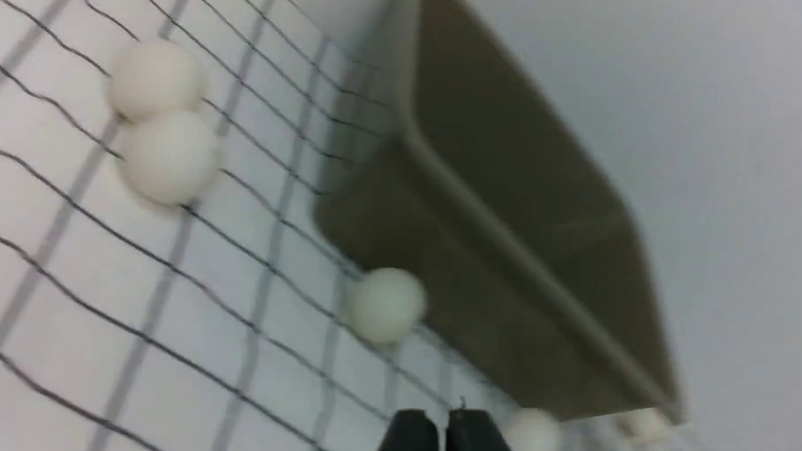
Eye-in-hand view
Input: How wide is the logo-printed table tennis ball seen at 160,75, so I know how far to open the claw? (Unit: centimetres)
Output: About 4.4 centimetres, judging by the image.
